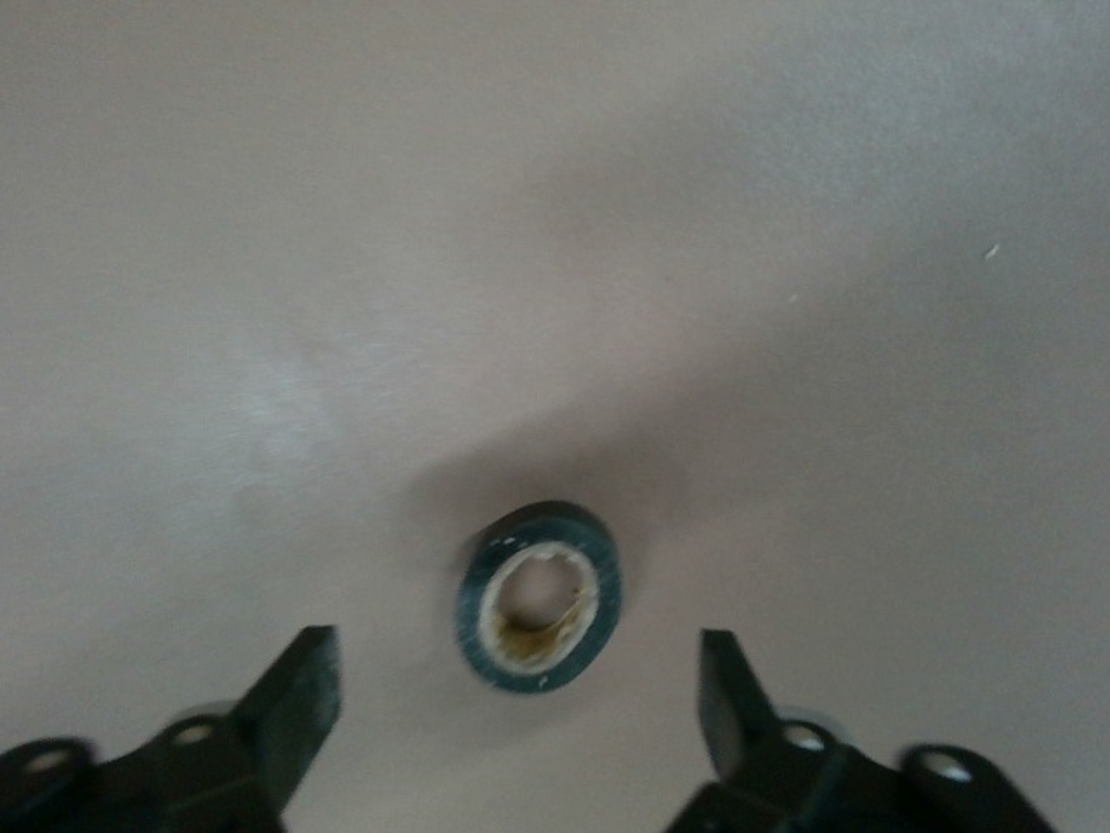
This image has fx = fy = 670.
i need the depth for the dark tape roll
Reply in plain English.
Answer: It's 20.2 cm away.
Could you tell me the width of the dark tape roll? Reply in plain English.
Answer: Around 4.9 cm across.
